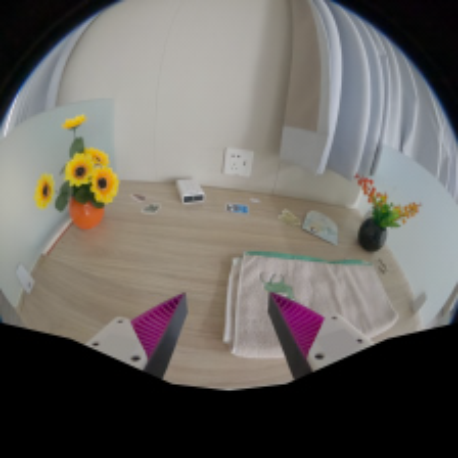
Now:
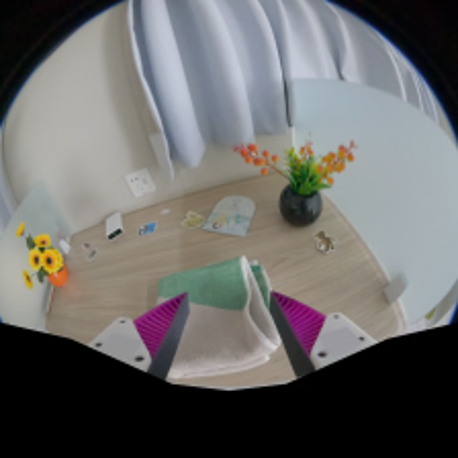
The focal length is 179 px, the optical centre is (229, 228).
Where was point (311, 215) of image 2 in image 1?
[379, 244]
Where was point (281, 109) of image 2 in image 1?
[370, 161]
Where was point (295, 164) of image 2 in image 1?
[382, 204]
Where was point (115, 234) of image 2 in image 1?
[193, 198]
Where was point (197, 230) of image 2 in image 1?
[296, 227]
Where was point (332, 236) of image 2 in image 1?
[386, 263]
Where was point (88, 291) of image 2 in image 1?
[146, 249]
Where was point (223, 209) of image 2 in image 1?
[314, 219]
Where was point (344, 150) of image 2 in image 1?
[415, 205]
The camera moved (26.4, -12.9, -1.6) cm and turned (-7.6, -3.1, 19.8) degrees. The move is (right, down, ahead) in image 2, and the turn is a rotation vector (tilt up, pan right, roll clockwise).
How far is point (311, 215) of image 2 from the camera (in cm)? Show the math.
Same point in image 1: (379, 244)
Lens distortion: too large to triangulate
Depth ≈ 36.1 cm
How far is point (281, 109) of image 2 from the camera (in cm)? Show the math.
Same point in image 1: (370, 161)
Lens distortion: too large to triangulate
Depth ≈ 39.3 cm
